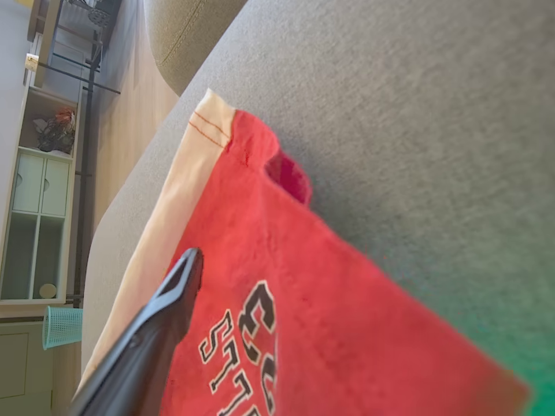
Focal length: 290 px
What's the camera's distance to the surface at (23, 235) in centimetres?
159
How far apart, point to point, are the surface at (137, 148) and the surface at (14, 70) in centimetres?
168
Which one is deeper in the image, the surface at (28, 103) or the surface at (162, 23)?
surface at (28, 103)
Estimate the distance between the camera and the surface at (14, 70). Answer in centimetres.
210
Quick one: depth of the surface at (71, 33) in centimetres?
240
Range to the surface at (81, 106) in centimetres?
210
